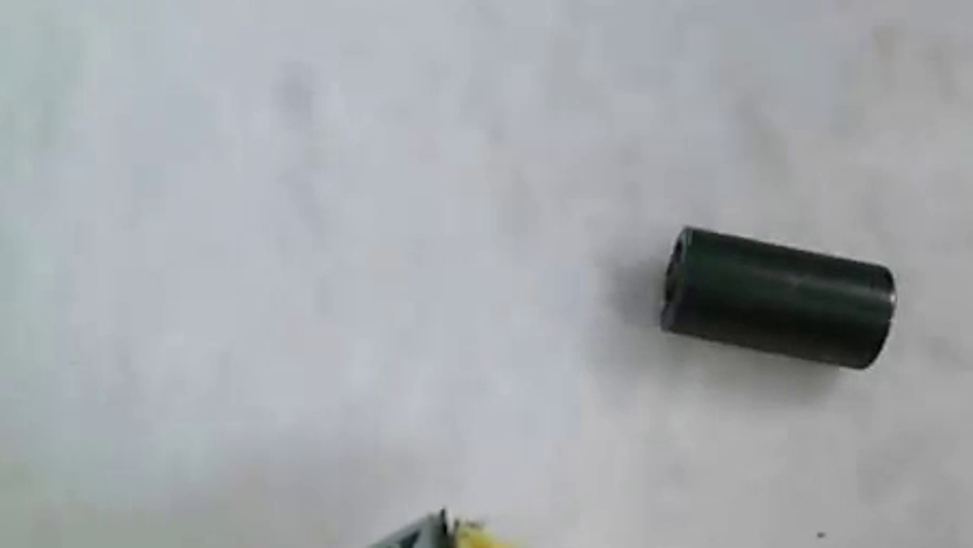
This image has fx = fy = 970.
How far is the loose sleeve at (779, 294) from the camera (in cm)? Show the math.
True size ≈ 1.7 cm
Opposite edges: (768, 351), (789, 248)
Apparent size = √((789 - 768)² + (351 - 248)²) = 105 px
Distance from the camera = focal length × true size / apparent size = 970 × 1.7 / 105 = 15.7 cm
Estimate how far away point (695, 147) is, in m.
0.174
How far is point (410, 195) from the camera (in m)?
0.168
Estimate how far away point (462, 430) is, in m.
0.156
